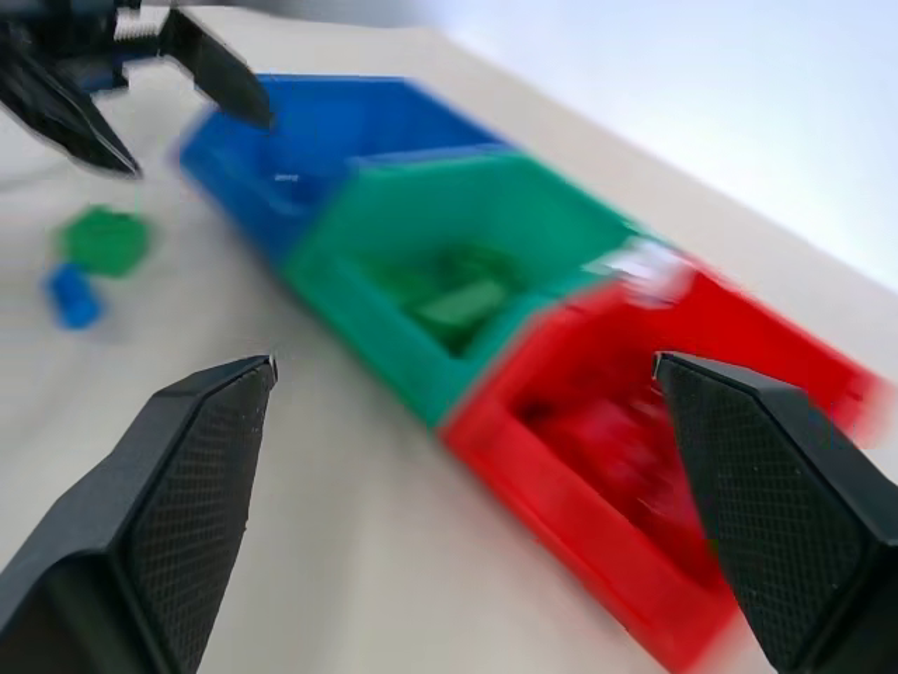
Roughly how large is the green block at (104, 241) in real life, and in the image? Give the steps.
Actual span ≈ 3.3 cm
Edges: (95, 273), (113, 211)
Apparent span = sqrt((113 - 95)^2 + (273 - 211)^2) = 65 px
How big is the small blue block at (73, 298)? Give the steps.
Actual span ≈ 3.0 cm
Edges: (58, 267), (87, 326)
Apparent span = sqrt((87 - 58)^2 + (326 - 267)^2) = 66 px
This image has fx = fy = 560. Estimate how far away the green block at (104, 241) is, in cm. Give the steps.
Distance from the camera = focal length * actual span / apparent span = 560 * 3.3 / 65 = 28.4 cm
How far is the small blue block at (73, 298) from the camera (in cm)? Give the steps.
Distance from the camera = focal length * actual span / apparent span = 560 * 3.0 / 66 = 25.5 cm
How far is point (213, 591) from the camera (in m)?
0.074
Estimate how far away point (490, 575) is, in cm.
21.3
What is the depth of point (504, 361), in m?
0.224
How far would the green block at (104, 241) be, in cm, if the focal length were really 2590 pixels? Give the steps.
Distance from the camera = focal length * actual span / apparent span = 2590 * 3.3 / 65 = 131.5 cm
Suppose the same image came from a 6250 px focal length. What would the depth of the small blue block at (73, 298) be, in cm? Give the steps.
Distance from the camera = focal length * actual span / apparent span = 6250 * 3.0 / 66 = 284.1 cm
